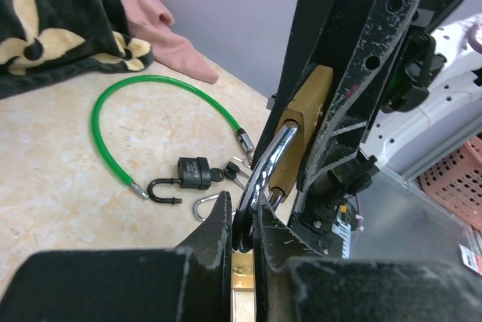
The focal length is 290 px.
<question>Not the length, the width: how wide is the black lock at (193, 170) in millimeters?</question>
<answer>Roughly 52 millimeters.</answer>
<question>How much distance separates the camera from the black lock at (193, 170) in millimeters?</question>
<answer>Its depth is about 474 millimeters.</answer>
